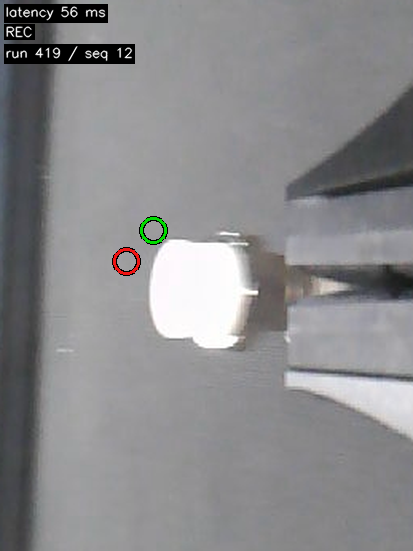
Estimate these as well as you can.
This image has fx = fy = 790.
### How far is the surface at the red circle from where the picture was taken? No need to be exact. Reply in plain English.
I'd estimate 26 inches.

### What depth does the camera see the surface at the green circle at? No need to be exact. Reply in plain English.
The camera is 24 inches from the surface at the green circle.

